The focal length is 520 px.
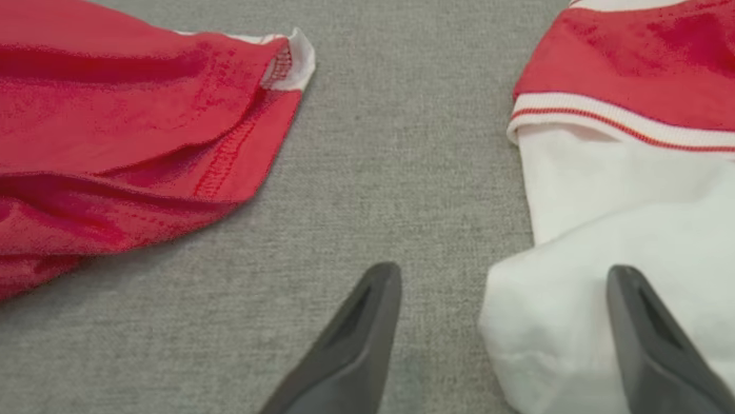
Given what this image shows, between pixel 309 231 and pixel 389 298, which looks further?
pixel 309 231

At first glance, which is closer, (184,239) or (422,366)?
(422,366)

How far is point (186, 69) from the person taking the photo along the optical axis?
19.1 cm

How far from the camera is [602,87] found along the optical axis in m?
0.164

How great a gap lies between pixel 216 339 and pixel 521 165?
0.321 feet

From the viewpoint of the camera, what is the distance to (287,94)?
19.3cm

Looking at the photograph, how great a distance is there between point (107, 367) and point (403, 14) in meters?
0.176

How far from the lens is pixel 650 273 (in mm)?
97

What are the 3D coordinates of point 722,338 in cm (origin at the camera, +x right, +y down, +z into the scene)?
(6.8, 2.5, 8.7)

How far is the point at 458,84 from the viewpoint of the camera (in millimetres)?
192

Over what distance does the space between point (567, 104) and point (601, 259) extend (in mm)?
71

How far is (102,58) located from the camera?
0.187m

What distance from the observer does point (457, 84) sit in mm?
192

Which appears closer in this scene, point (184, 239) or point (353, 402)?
point (353, 402)

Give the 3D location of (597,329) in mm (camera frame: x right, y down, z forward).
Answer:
(45, 24, 94)

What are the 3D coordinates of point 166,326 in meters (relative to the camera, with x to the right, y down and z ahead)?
(-0.048, 0.030, 0.139)

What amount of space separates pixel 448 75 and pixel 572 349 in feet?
0.421

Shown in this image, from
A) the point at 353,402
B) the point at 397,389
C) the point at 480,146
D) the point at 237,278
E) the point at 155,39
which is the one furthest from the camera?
the point at 155,39

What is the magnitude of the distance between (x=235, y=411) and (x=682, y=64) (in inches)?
7.10

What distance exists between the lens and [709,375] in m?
0.066

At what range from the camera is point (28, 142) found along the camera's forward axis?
0.176m

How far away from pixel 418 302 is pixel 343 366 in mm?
52

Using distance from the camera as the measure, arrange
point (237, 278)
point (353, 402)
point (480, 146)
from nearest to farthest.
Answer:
point (353, 402)
point (237, 278)
point (480, 146)
